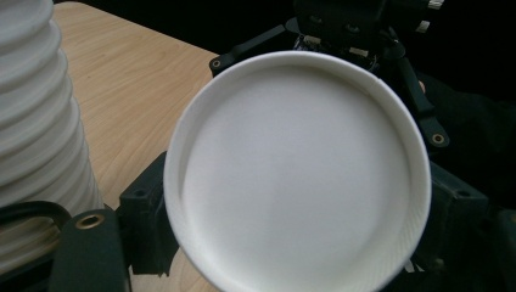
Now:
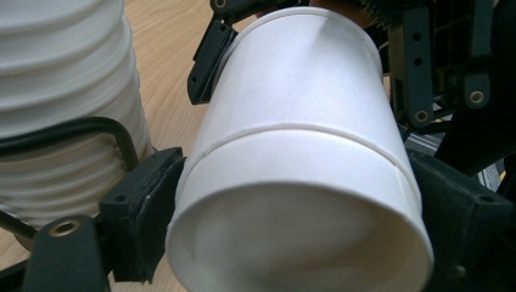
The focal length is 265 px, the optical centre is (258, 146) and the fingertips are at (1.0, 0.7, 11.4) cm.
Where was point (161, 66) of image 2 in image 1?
[130, 124]
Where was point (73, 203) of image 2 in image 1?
out of view
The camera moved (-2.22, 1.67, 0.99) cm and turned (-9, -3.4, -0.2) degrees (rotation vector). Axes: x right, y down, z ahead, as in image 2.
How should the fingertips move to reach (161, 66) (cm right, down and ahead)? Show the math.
In image 1: (130, 124)
Lens distortion: small
Corrected for the turn = (130, 124) rotated by (9, 3.4, 0.2) degrees = (146, 82)
Disparity in y = 82 − 66 = 16 px
Pixels from centre = 82 − 146 = -64 px
Depth = (focal length × move down − pixels from centre × move ahead) / disparity = (265 × 1.67 − (-64) × 0.99) / 16 = (442.55 − (-63.36)) / 16 = 505.91 / 16 = 31.6 cm
Right of the camera = (x − centre x) × depth / focal length = (161 − 258) × 31.6 / 265 = -11.6 cm
Down from the camera = (y − centre y) × depth / focal length = (66 − 146) × 31.6 / 265 = -9.5 cm
Offset = (right, down, depth) − fingertips = (-11.6, -9.5, 31.6) − (1.0, 0.7, 11.4) = (-12.6, -10.2, 20.2) cm
Is that point where the fingertips would close? no
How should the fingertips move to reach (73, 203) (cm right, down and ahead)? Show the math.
In image 1: out of view, so can't triangulate
Depth by eye ≈ 13.4 cm
Right of the camera = (x − centre x) × depth / focal length = (73 − 258) × 13.4 / 265 = -9.4 cm
Down from the camera = (y − centre y) × depth / focal length = (203 − 146) × 13.4 / 265 = 2.9 cm
Offset = (right, down, depth) − fingertips = (-9.4, 2.9, 13.4) − (1.0, 0.7, 11.4) = (-10.4, 2.2, 2.0) cm
Is that point where the fingertips would close? no
